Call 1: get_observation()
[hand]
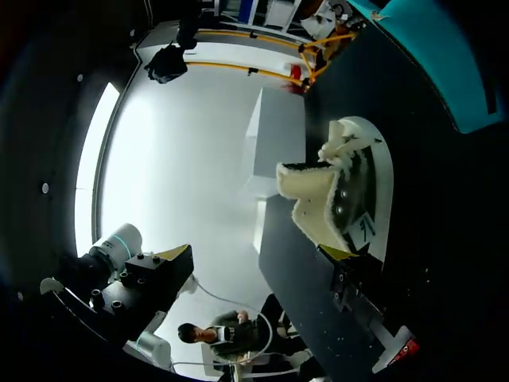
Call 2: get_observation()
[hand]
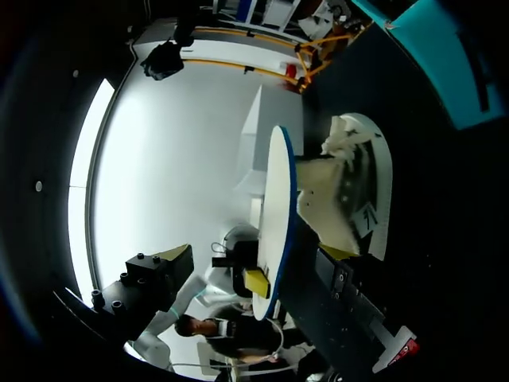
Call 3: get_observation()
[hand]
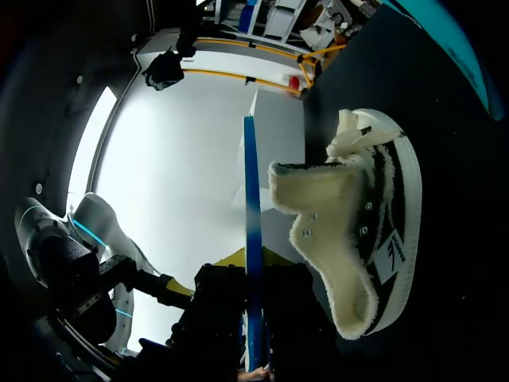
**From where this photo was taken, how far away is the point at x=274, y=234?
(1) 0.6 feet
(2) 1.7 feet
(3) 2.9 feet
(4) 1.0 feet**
(2)

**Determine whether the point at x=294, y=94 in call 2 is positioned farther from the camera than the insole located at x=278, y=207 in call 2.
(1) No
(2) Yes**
(2)

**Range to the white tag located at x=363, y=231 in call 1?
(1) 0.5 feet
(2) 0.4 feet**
(1)

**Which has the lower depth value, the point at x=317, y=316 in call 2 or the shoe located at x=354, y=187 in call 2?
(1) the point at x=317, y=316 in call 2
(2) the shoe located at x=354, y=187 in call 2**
(2)

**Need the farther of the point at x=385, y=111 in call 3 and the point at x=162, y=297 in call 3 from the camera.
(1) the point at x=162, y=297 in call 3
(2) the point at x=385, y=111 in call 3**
(2)

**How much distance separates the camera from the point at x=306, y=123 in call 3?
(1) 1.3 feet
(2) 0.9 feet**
(1)

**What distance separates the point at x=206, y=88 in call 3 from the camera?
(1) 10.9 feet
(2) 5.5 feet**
(2)

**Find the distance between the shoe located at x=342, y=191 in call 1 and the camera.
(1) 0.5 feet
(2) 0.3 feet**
(1)

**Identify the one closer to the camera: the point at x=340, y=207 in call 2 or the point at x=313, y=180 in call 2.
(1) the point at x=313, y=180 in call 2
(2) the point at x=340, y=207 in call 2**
(2)

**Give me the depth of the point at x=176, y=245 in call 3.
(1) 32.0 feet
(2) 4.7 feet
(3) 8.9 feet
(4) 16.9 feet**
(2)

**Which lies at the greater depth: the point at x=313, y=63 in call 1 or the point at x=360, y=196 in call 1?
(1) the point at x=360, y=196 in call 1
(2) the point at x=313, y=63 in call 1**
(2)

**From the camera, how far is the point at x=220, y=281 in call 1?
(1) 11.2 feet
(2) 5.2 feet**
(2)

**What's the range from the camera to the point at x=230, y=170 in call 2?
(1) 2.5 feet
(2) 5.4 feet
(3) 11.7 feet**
(2)

